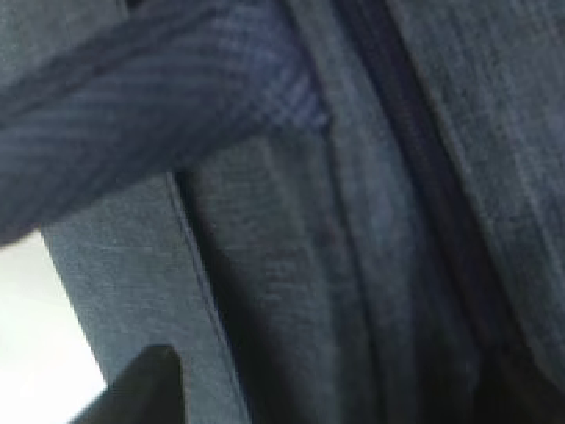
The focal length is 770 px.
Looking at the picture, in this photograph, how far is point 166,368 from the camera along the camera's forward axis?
0.363 feet

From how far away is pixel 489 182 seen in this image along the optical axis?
0.10 metres

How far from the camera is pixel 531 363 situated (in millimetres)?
113

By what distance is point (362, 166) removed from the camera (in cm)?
9.8

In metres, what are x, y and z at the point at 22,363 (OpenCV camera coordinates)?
(-0.086, 0.050, 0.263)

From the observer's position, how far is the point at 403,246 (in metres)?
0.10

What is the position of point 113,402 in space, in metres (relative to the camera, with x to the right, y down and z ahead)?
(-0.021, 0.024, 0.100)

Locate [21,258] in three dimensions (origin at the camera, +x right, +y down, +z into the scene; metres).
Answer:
(-0.085, 0.015, 0.258)

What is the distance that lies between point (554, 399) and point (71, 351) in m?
0.20

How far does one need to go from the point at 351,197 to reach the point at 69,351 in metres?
0.19

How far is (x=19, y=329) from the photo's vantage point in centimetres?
26.1

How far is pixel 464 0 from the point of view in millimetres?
99

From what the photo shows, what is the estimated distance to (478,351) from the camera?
4.46 inches

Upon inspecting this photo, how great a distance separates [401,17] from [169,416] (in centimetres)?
6.3

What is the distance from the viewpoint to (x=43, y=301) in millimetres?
262
